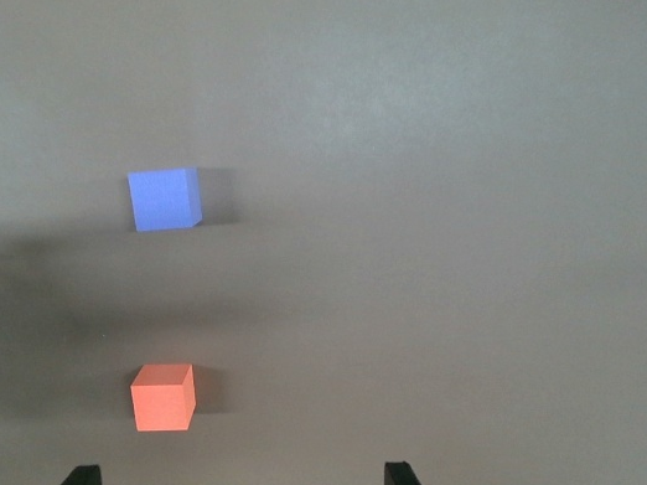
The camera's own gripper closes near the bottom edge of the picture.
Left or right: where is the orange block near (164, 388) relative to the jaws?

Left, judging by the image.

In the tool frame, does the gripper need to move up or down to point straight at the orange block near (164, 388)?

You'd move down.

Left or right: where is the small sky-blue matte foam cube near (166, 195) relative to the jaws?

Left, judging by the image.

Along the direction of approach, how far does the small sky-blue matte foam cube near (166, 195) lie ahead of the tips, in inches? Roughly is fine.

Roughly 14 inches ahead of the tips.

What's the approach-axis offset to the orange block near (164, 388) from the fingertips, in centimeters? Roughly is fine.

39 centimeters ahead.

